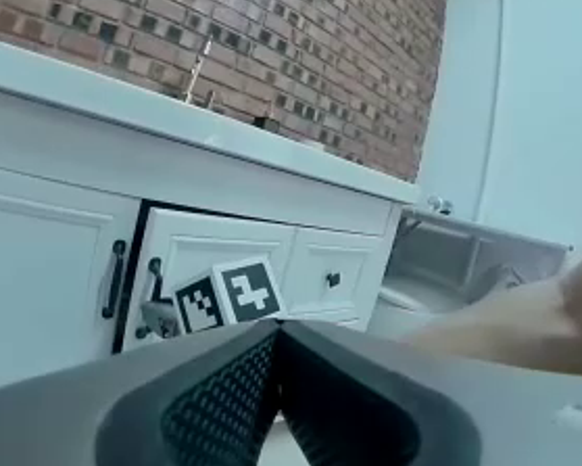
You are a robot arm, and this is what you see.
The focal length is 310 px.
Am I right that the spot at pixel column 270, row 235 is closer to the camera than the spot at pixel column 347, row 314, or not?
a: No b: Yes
b
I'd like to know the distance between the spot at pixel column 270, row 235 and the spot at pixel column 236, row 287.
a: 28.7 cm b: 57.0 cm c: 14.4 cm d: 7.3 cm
a
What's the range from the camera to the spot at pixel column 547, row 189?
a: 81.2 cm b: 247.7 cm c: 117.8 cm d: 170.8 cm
c
